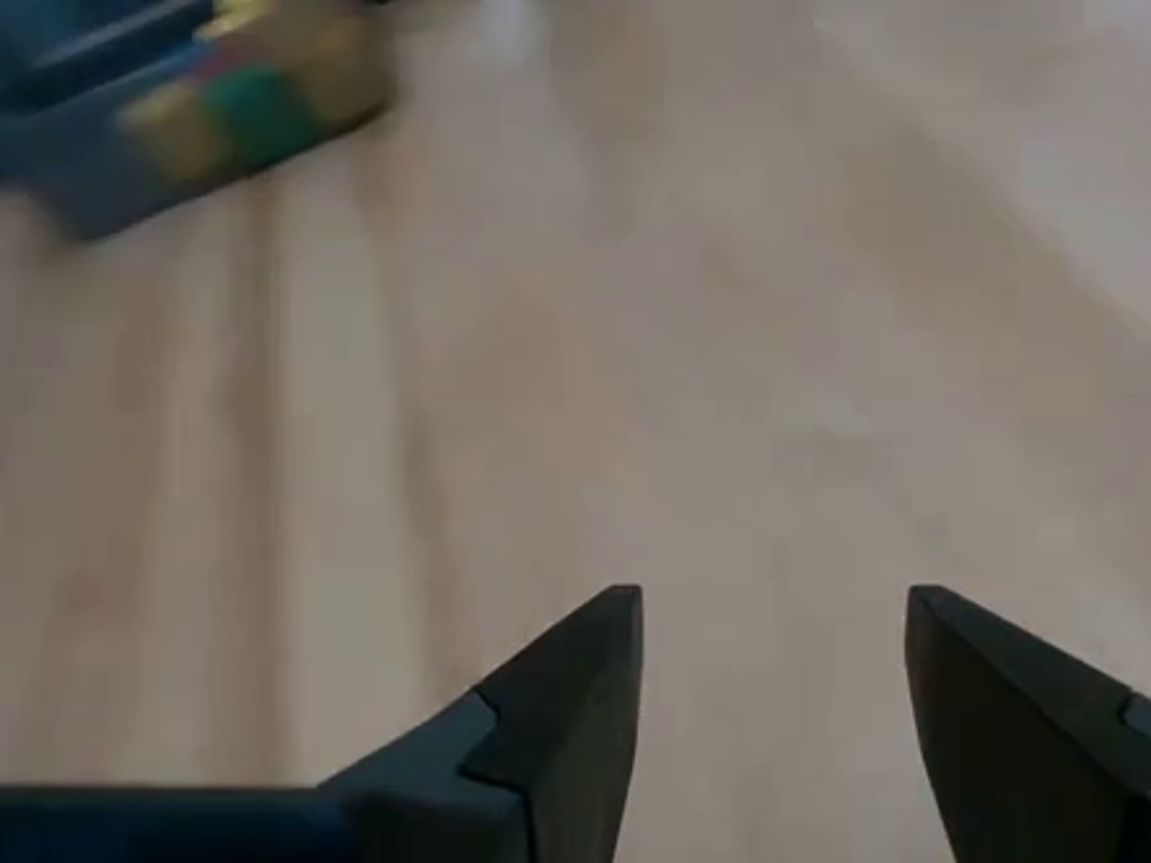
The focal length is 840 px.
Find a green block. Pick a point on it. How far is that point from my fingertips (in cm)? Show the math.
Where the fingertips would meet: pixel (773, 615), depth ≈ 10.9 cm
Green block: pixel (255, 104), depth ≈ 37.9 cm
Ahead = object depth - fingertip depth = 37.9 - 10.9 = 27.0 cm
Right of the fingertips ≈ -20.9 cm
Down from the fingertips ≈ -18.5 cm
Distance = √(ahead² + right² + down²) = √(27.0² + (-20.9)² + (-18.5)²) = 38.8 cm
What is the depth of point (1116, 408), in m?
0.199
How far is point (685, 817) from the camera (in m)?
0.169
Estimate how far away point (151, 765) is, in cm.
21.0
